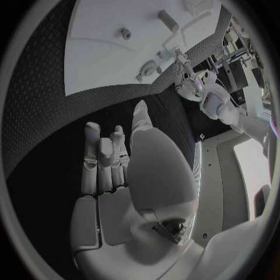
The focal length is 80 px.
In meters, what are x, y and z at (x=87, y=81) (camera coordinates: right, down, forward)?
(-0.113, -0.104, 0.137)

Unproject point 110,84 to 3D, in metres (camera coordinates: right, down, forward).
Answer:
(-0.082, -0.130, 0.200)

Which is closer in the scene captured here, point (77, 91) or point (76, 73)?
point (76, 73)

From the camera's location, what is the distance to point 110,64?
137mm

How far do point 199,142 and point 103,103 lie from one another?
295.1 cm

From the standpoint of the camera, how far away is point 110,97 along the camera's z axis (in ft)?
0.896

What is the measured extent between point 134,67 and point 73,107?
0.198 m

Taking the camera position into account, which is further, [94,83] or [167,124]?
[167,124]

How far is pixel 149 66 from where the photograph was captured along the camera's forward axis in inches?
8.09

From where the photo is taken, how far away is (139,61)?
0.590 feet

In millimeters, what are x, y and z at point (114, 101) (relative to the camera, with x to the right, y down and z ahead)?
(-104, -134, 317)

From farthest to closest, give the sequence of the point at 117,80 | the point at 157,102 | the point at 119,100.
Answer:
1. the point at 157,102
2. the point at 119,100
3. the point at 117,80

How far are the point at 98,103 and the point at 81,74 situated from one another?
0.141 metres

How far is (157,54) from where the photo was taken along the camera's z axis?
0.612 feet

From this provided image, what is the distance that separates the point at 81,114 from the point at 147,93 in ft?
1.386

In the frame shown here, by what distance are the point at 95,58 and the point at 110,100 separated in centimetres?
19.0

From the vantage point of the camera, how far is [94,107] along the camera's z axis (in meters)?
0.249

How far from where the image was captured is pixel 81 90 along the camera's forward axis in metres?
0.141

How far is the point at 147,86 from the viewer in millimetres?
395

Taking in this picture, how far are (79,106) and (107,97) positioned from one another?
4.00 inches

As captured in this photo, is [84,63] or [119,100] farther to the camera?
[119,100]

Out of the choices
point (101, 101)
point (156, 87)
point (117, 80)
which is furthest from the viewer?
point (156, 87)

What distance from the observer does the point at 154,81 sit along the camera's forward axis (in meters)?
0.393
